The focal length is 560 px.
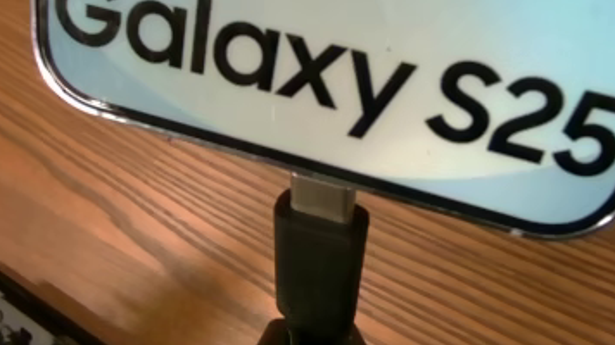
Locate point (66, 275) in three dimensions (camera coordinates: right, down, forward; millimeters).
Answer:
(-200, 85, 473)

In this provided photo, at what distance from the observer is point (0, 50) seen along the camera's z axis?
0.48 metres

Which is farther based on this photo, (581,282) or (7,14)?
(7,14)

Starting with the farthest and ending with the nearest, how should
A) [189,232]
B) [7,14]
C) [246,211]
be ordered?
1. [7,14]
2. [189,232]
3. [246,211]

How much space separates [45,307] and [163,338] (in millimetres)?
124

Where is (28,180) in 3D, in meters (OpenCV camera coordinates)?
(-0.239, 0.006, 0.483)

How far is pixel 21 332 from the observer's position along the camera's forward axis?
0.46m

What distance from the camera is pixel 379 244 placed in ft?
1.10

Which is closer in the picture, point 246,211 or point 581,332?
point 581,332

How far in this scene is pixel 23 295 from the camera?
487 mm

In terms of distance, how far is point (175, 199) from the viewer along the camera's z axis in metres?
0.41

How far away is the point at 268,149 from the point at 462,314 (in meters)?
0.28

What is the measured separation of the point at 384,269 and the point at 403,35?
292 mm

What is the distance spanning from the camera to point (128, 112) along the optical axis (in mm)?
66

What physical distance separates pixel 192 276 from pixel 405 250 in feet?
0.53

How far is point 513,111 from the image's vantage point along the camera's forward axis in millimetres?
54

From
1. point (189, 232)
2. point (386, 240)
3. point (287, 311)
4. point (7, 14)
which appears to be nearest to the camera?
point (287, 311)

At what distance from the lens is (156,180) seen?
0.41 metres

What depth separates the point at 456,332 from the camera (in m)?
0.32

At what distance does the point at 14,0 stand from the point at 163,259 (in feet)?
0.84

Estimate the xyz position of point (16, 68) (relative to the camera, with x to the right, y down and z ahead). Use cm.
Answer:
(-24.7, -8.9, 47.3)

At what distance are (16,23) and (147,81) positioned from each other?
0.48m

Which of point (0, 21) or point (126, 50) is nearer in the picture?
point (126, 50)
